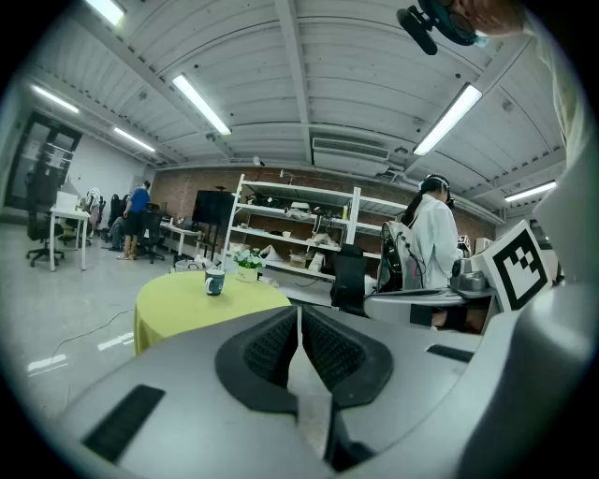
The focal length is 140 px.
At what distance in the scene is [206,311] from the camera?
404 mm

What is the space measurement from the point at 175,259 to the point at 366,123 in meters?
4.509

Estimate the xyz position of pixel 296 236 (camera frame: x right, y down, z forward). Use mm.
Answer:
(-17, -23, 3026)

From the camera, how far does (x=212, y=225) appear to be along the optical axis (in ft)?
10.211

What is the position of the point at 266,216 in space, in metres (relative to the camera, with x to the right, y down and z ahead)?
(-0.697, -0.471, 3.163)

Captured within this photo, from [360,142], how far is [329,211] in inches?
62.54

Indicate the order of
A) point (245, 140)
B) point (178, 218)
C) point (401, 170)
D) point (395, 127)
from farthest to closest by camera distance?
point (178, 218)
point (245, 140)
point (401, 170)
point (395, 127)

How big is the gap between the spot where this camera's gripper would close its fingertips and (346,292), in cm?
166.3

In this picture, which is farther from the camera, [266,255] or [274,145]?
[274,145]

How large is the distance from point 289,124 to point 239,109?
1.033 m

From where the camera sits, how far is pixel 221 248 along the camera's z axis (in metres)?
3.157

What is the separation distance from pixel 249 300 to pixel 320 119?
9.273 ft

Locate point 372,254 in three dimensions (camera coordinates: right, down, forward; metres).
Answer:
(1.247, 0.291, 2.160)

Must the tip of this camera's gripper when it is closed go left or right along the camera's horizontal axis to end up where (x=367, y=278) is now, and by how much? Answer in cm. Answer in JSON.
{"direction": "right", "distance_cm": 110.6}

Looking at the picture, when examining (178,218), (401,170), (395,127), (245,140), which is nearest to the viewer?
(395,127)

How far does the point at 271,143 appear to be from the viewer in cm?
294.1

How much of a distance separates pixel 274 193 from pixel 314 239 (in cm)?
139.2

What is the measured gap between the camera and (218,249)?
3.169 meters

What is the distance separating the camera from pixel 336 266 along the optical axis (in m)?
1.947

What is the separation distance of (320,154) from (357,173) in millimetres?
1003

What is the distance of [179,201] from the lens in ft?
12.206

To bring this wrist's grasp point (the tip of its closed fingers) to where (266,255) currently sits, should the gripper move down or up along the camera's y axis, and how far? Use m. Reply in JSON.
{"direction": "down", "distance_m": 0.287}

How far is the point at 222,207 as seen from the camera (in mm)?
2886

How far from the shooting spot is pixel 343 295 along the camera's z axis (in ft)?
5.107

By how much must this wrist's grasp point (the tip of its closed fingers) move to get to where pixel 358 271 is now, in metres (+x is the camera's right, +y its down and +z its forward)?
(0.913, 0.461, 1.873)

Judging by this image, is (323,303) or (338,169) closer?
(323,303)

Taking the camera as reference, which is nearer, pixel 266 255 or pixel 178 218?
pixel 266 255
